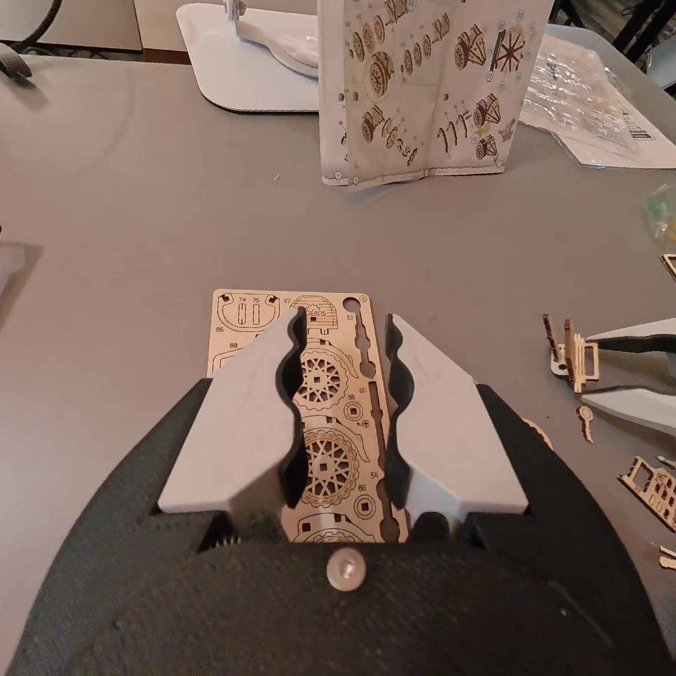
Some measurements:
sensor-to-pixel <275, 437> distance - 7.7 cm
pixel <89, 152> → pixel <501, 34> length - 29.2 cm
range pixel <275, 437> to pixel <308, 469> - 8.4 cm
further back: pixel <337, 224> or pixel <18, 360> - pixel <337, 224>
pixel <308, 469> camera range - 15.1 cm
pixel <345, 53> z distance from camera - 18.9 cm
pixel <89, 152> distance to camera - 22.2 cm
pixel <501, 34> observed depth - 23.3 cm
